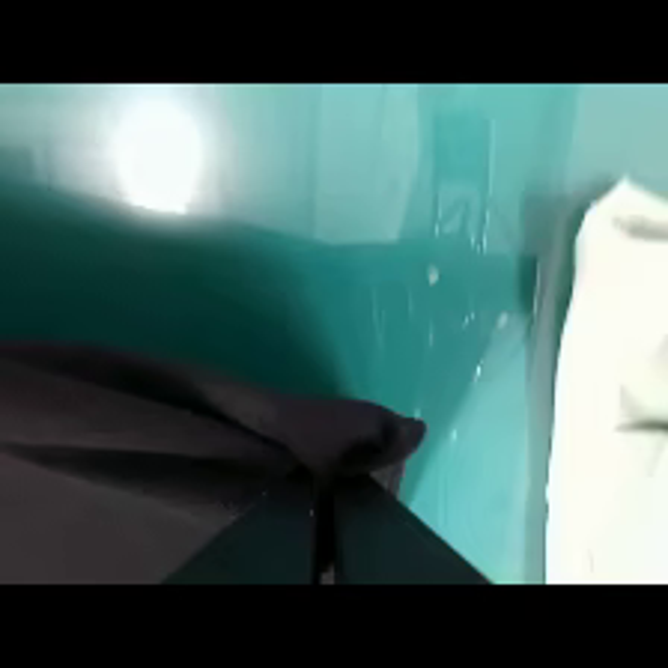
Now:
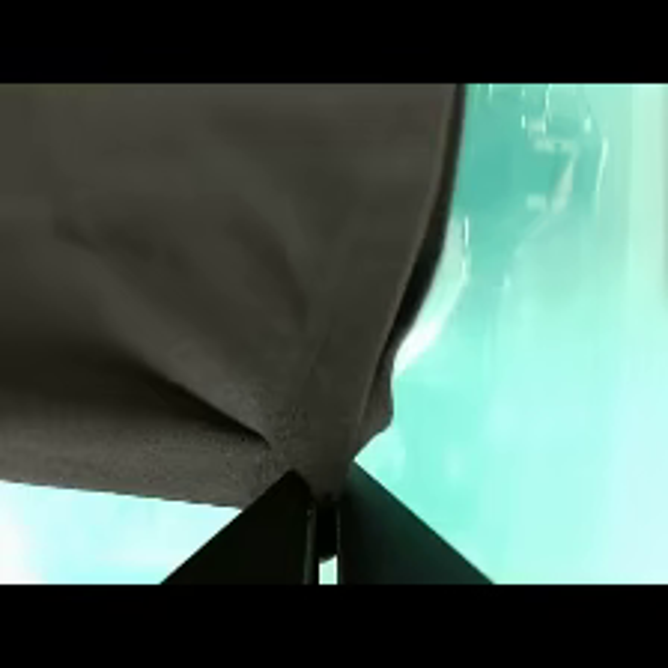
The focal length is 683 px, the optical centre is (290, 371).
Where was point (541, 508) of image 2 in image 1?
out of view
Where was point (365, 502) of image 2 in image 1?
on the gripper
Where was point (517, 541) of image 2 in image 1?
out of view
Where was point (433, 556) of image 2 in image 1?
on the gripper
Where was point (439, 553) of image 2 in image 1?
on the gripper
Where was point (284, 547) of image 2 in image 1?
on the gripper
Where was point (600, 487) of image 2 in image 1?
out of view
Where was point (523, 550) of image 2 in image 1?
out of view
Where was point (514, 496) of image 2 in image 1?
out of view
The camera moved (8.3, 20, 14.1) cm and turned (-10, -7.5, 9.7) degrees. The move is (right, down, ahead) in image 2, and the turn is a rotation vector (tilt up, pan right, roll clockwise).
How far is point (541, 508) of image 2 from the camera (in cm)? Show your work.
Match in image 1: out of view, so can't triangulate
Estimated depth ≈ 30.5 cm
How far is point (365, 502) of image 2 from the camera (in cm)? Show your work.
Match in image 1: it moves with the camera, so can't triangulate
Estimated depth ≈ 13.8 cm
